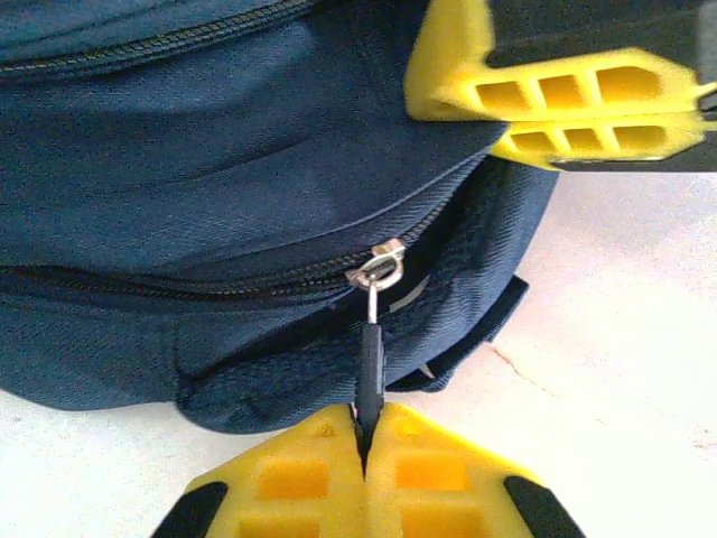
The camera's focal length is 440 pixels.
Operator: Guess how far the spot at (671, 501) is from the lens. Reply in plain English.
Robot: The distance from the camera to the spot at (671, 501) is 160 millimetres.
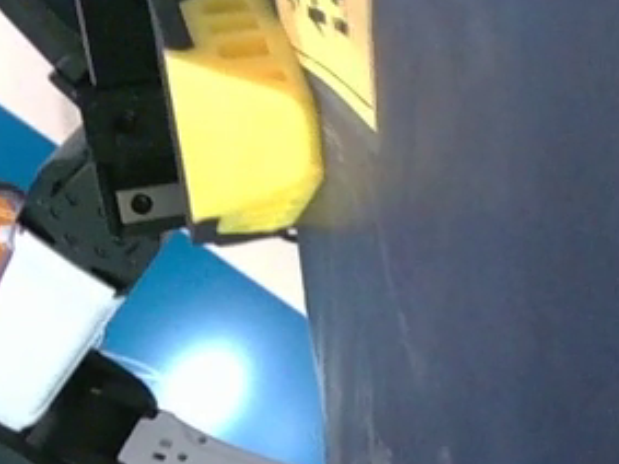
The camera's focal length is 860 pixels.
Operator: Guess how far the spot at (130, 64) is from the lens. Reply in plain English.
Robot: The distance from the camera to the spot at (130, 64) is 225 millimetres.
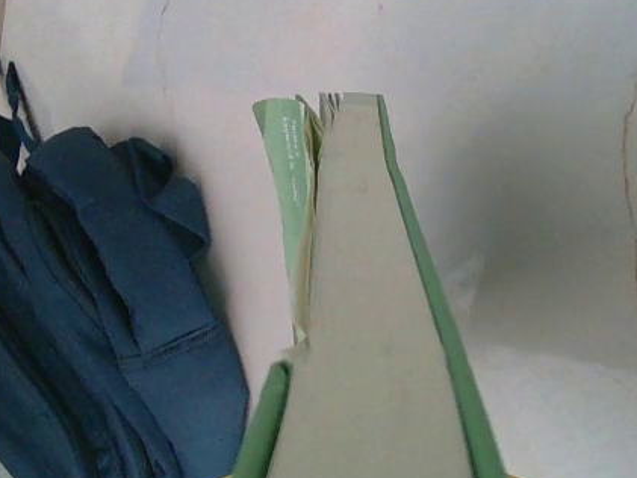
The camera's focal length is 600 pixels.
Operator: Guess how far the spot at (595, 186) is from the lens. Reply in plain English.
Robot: The distance from the camera to the spot at (595, 186) is 150 millimetres.
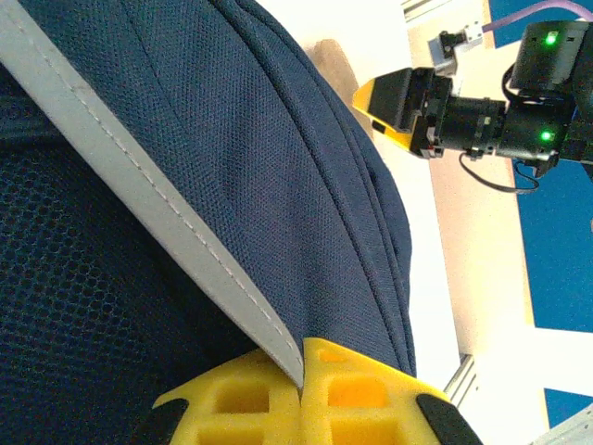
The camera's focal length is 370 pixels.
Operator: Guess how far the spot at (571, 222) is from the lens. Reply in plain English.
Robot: The distance from the camera to the spot at (571, 222) is 632 millimetres.
